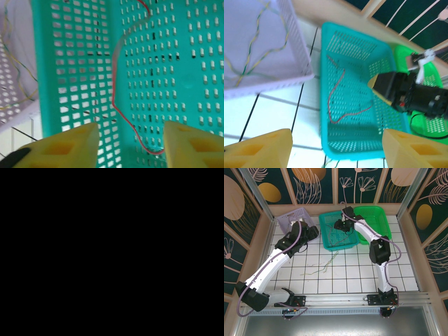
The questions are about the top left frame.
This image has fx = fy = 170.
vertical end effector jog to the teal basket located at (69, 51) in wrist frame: 0.4 cm up
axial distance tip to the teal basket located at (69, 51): 11.7 cm
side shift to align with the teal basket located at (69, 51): 7.2 cm to the left
